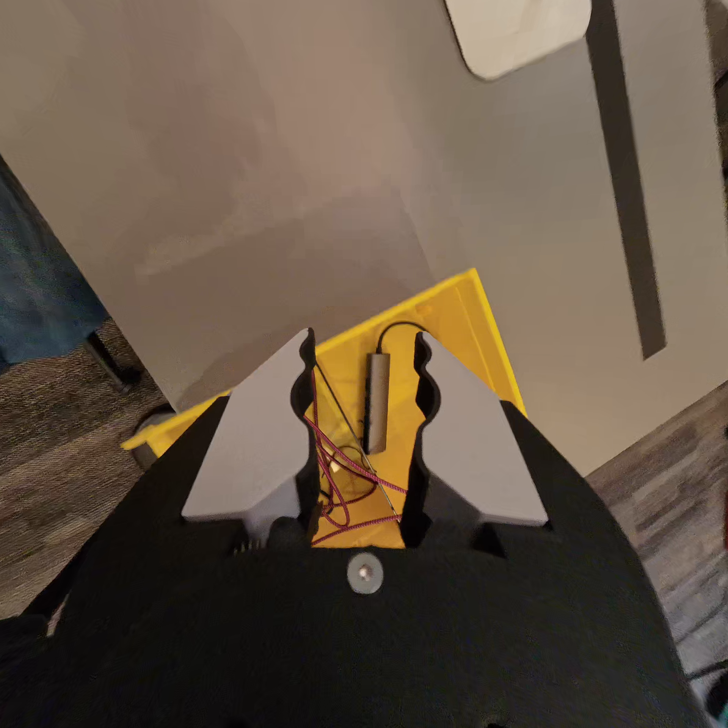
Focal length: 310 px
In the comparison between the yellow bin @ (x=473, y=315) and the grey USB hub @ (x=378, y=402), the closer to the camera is the yellow bin.
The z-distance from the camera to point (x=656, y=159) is 393mm.
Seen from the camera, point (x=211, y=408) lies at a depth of 88mm.
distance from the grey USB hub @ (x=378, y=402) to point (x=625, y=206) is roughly 408mm
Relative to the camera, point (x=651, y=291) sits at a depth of 427mm.
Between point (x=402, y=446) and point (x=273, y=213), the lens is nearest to point (x=273, y=213).
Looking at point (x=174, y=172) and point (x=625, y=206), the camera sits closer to point (x=174, y=172).
